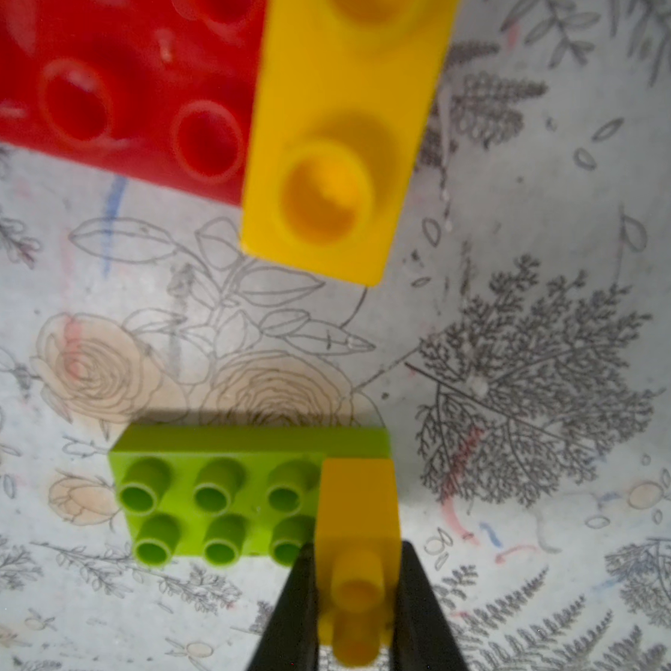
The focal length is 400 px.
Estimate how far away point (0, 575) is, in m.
0.119
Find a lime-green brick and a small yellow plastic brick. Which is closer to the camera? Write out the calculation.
Lime-green brick: at (219, 490), depth ≈ 9.3 cm
Small yellow plastic brick: at (363, 102), depth ≈ 3.6 cm
Comparison: 3.6 < 9.3
Closer: small yellow plastic brick
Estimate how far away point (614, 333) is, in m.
0.089
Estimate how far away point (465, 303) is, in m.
0.086
